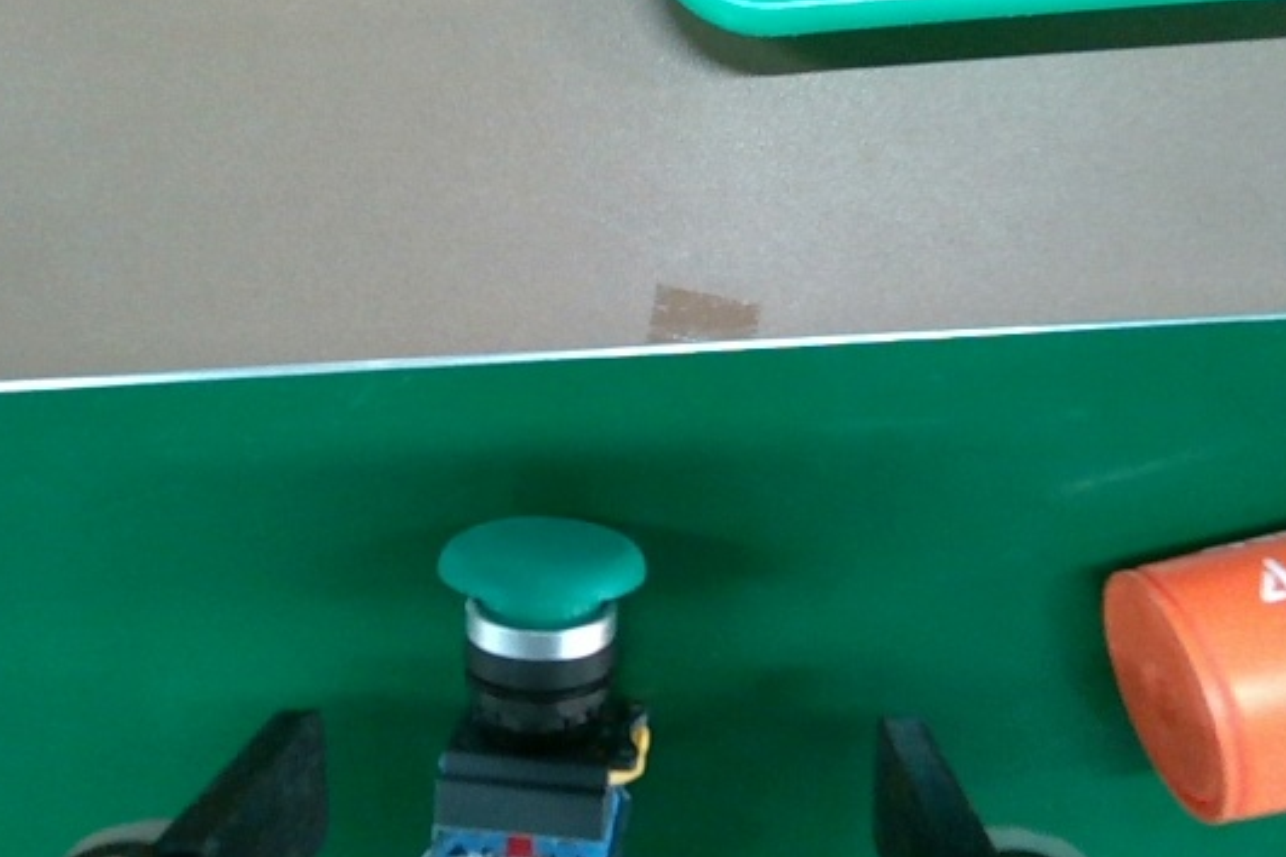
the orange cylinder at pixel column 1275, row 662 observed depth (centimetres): 16.2
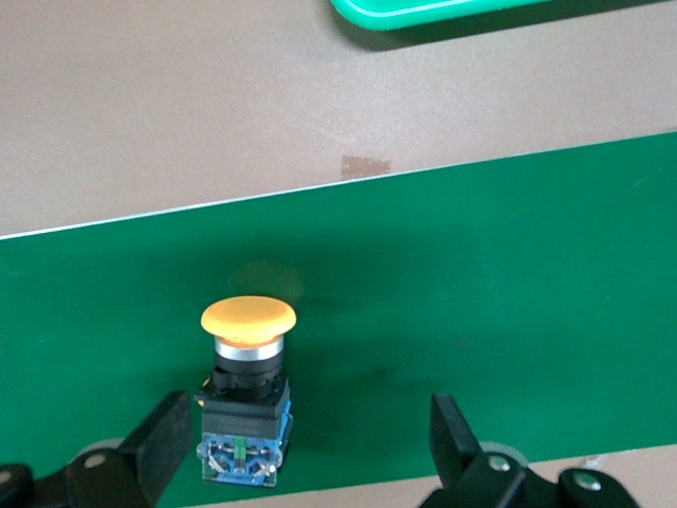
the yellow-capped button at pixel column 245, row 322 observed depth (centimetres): 16.4
